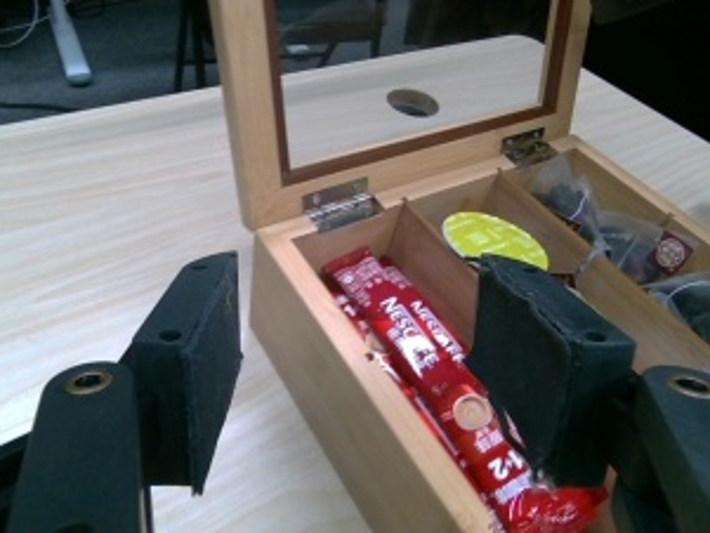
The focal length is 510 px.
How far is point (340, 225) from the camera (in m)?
0.248
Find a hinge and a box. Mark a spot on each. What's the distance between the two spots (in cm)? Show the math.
Hinge: pixel (343, 204), depth ≈ 25.4 cm
Box: pixel (461, 140), depth ≈ 28.2 cm
Offset across the image ≈ 7.7 cm
Depth offset = 28.2 − 25.4 = 2.8 cm
Distance = √(offset across the image² + depth offset²) = √(7.7² + 2.8²) = 8.2 cm
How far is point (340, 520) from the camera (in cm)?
22.5
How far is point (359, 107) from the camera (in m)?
0.249
